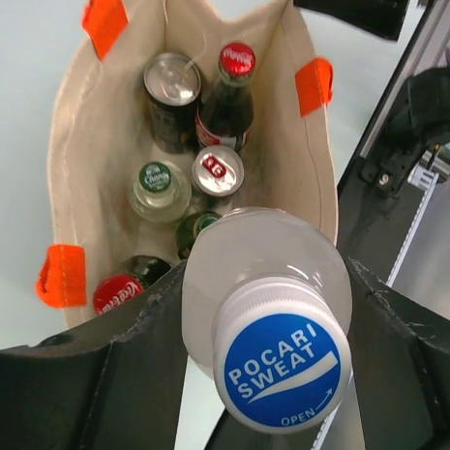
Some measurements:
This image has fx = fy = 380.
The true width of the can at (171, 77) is 1.9in.
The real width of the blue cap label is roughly 1.1in.
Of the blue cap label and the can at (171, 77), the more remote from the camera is the can.
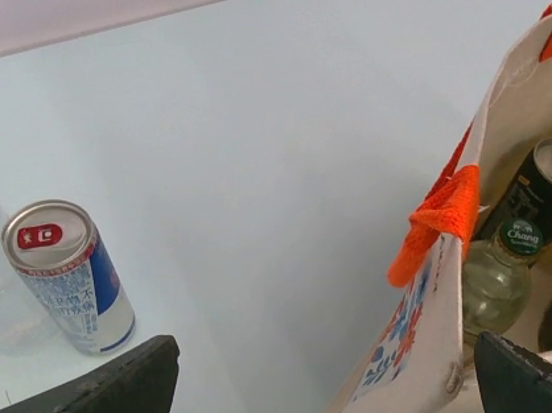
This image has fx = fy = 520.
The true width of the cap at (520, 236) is 1.0in.
